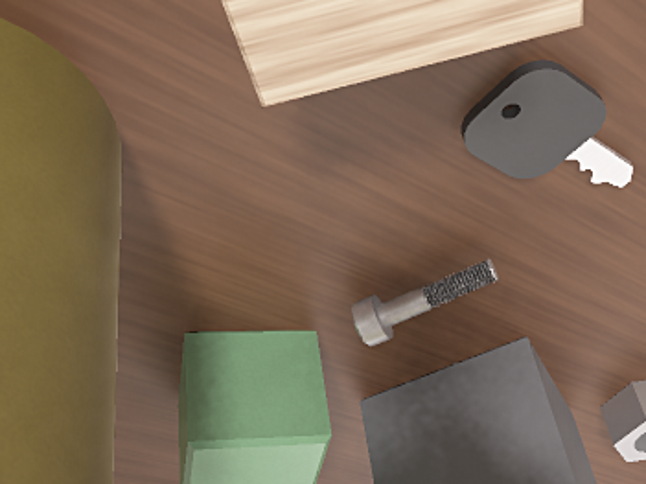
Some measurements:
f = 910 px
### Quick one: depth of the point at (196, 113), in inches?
Approx. 6.9 in

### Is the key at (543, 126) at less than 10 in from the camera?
Yes

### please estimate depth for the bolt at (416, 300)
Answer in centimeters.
Approx. 21.5 cm

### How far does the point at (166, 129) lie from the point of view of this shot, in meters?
Approx. 0.177 m

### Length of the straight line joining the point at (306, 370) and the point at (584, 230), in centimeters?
Approx. 7.5 cm

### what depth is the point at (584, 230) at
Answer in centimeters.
Approx. 21.5 cm

